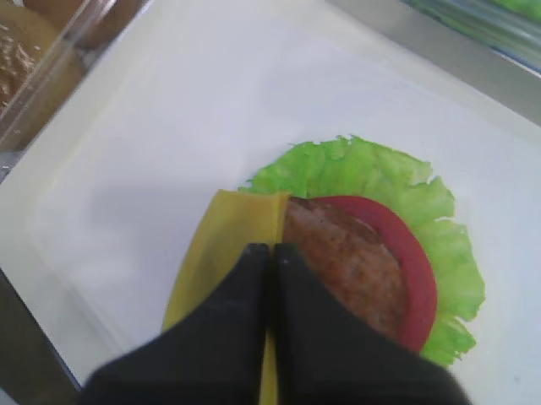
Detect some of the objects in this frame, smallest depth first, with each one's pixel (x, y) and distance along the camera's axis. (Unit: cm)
- red tomato slice: [418, 321], 16.3 cm
- brown burger patty: [348, 256], 16.6 cm
- clear plastic container: [510, 28], 17.4 cm
- green lettuce leaf: [352, 165], 19.1 cm
- brown burger bun: [26, 37], 25.3 cm
- clear plastic container: [47, 47], 25.6 cm
- white cutting board: [99, 218], 25.7 cm

